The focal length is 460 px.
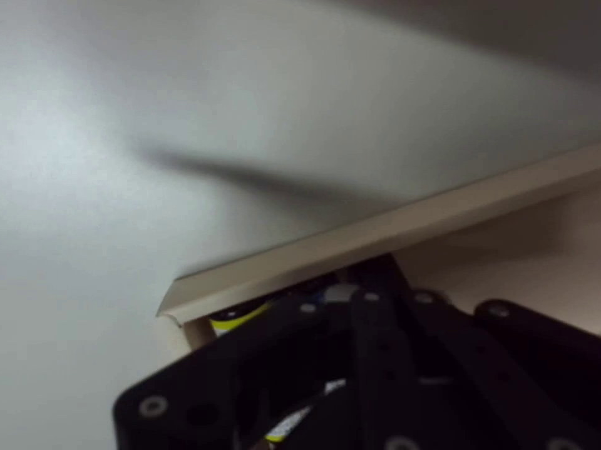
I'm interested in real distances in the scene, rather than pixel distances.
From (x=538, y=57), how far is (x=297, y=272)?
4.48 inches

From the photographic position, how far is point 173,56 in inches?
5.98

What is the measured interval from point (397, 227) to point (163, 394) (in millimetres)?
101

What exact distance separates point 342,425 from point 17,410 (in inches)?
6.67

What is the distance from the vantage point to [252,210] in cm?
17.2

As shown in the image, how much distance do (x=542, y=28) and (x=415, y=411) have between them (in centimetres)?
14.5

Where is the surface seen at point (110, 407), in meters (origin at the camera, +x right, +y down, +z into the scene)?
(-0.081, 0.078, 0.193)

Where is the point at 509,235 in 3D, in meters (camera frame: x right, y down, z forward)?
(0.083, 0.004, 0.184)

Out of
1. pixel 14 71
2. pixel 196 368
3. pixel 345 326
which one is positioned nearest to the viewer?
pixel 196 368

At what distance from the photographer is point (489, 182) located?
173mm

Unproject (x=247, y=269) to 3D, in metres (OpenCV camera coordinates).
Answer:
(-0.019, 0.016, 0.166)

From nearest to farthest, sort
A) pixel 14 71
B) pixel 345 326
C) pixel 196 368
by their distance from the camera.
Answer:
1. pixel 196 368
2. pixel 345 326
3. pixel 14 71

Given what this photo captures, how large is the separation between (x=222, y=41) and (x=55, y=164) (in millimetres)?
72

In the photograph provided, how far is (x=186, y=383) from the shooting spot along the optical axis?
9.1 cm

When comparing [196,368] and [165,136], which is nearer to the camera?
[196,368]

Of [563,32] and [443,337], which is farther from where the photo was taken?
[563,32]

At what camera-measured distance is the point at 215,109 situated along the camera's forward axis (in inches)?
6.24

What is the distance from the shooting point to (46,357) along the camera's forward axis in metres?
0.183

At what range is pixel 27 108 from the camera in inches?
6.01

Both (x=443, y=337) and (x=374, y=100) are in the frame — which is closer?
(x=443, y=337)

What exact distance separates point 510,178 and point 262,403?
0.403ft

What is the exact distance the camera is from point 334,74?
0.159 metres

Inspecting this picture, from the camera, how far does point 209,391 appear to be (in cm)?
9.0
